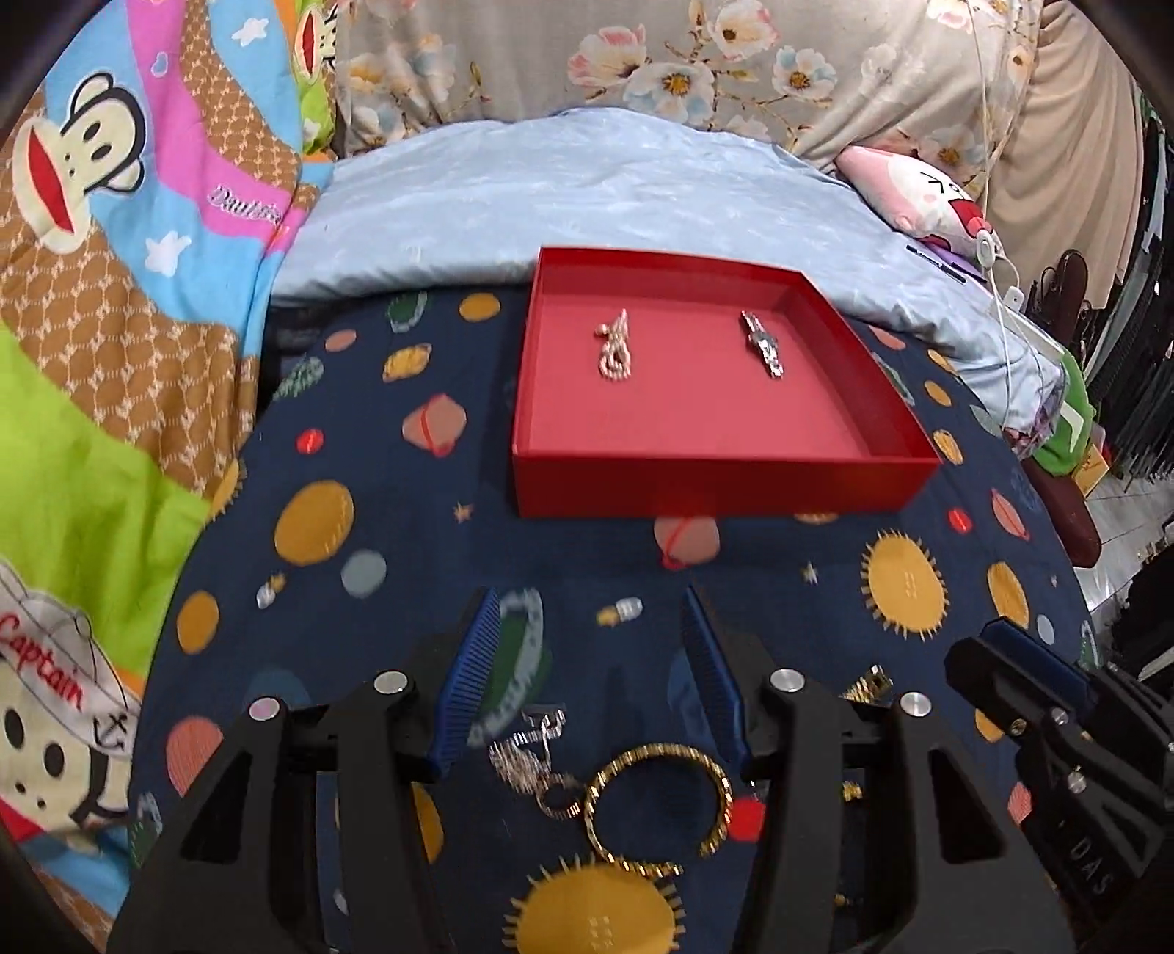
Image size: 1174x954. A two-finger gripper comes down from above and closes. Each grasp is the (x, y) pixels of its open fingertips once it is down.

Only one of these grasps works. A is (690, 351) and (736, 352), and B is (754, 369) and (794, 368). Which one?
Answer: B

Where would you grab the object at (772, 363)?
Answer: [[729, 343], [786, 346]]

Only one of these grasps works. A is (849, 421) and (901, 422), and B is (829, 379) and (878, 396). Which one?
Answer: B

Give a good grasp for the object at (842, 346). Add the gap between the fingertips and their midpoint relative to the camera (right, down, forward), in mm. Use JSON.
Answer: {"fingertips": [[492, 462], [550, 443]], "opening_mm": 32, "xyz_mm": [-34, -12, 229]}

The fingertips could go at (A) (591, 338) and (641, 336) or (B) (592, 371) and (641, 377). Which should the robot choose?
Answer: A

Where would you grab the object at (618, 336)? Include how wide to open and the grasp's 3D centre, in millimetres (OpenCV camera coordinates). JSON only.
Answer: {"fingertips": [[584, 340], [650, 349]], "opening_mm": 49, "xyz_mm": [22, -97, 323]}

